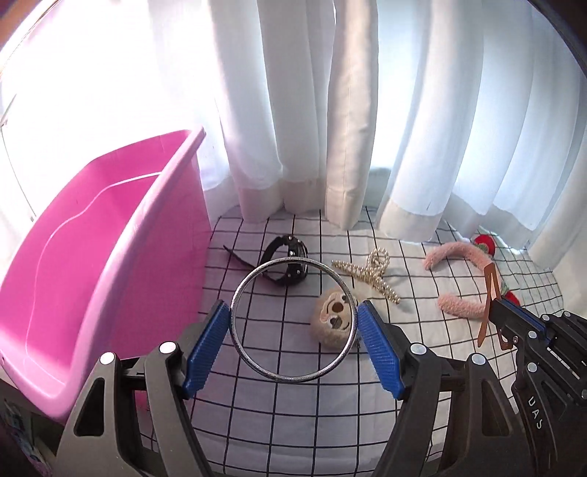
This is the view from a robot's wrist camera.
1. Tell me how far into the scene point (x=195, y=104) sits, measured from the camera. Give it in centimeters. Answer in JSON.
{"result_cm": 25.8}
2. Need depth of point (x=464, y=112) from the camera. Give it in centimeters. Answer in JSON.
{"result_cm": 19.5}
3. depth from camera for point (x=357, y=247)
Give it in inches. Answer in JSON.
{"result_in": 14.0}
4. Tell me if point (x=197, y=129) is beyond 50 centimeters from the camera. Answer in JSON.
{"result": false}
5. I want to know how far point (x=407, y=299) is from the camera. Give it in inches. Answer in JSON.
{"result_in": 11.4}
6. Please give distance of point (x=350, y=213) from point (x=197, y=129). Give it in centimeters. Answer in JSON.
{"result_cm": 26.2}
